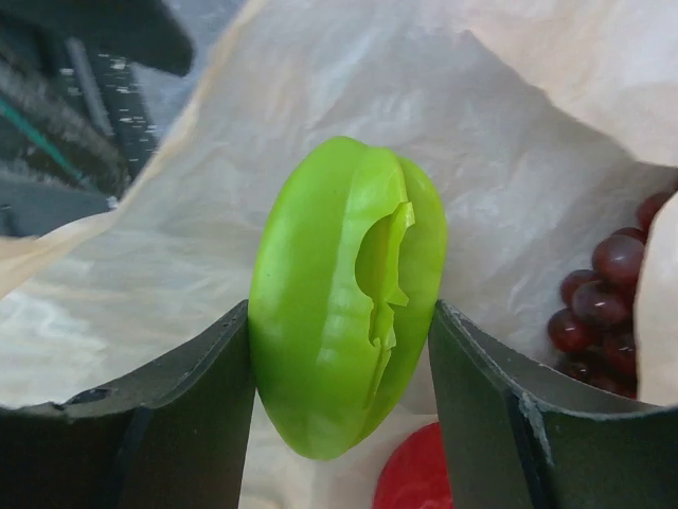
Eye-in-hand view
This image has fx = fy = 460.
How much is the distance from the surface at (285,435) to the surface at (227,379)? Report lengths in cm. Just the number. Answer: 3.9
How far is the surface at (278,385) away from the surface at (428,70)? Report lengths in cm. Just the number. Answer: 17.1
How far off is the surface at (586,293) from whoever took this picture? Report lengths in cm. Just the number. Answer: 18.8
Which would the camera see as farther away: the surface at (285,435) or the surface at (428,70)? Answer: surface at (428,70)
